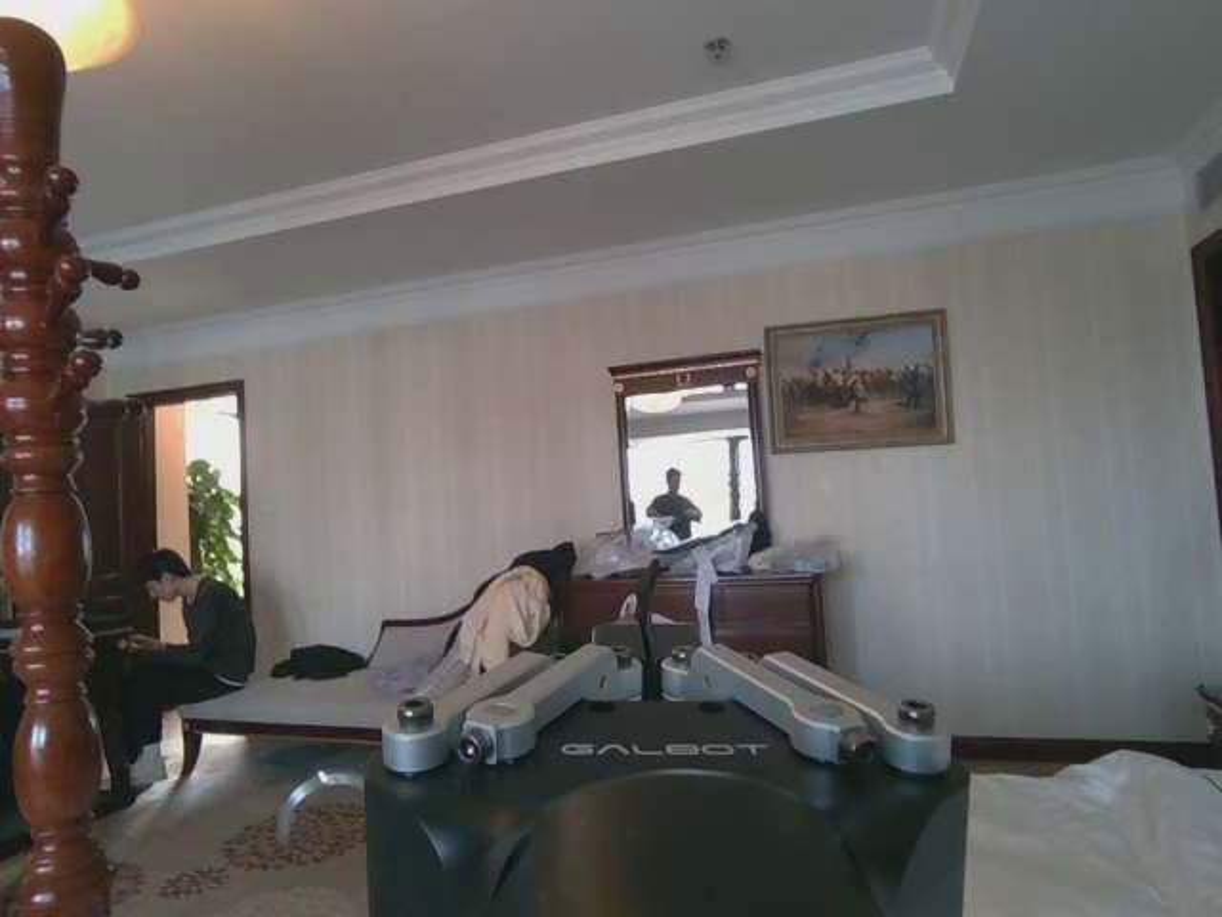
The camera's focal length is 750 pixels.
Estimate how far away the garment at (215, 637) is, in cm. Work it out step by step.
Physical span ≈ 41.1 cm
Edges: (183, 616), (253, 663)
Span in the image = √((253 − 183)² + (663 − 616)²) = 84 px
Distance = focal length × physical span ÷ span in the image = 750 × 41.1 ÷ 84 = 367.0 cm
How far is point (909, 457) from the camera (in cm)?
341.9
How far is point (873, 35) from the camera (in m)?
2.361
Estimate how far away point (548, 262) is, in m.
3.958
